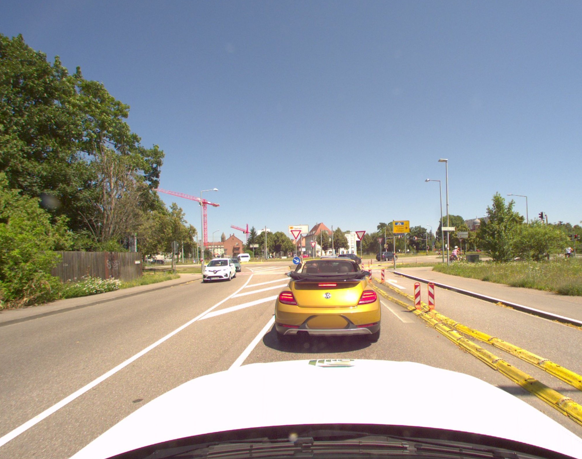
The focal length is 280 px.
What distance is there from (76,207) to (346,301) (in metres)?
22.0

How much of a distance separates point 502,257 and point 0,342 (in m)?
28.5

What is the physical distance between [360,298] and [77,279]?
585 inches

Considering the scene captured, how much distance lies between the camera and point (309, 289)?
4.56 meters

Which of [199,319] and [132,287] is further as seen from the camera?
[132,287]

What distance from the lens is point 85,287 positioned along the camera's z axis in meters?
13.8

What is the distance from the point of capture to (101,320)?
26.9ft

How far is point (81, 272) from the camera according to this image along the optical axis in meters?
14.9

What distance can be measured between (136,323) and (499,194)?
25840 mm

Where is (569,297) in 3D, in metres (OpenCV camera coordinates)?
(7.98, 1.88, 6.94)

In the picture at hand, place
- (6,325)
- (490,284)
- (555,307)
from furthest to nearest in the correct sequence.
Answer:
(490,284), (6,325), (555,307)

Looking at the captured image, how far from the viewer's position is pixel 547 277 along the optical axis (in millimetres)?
9777

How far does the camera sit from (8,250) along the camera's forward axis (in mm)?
11579

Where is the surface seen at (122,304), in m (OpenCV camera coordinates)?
(-6.10, 2.79, 11.18)

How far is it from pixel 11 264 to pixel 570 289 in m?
18.6

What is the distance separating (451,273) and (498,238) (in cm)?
918

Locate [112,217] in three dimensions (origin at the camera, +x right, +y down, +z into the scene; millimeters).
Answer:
(-10740, -642, 19075)

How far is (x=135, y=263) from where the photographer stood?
19205 millimetres

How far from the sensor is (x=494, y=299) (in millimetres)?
7626

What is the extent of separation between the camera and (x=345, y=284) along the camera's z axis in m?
4.56

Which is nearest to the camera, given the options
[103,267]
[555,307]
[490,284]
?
[555,307]

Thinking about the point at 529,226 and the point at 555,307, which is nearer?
the point at 555,307

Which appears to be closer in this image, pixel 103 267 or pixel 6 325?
pixel 6 325
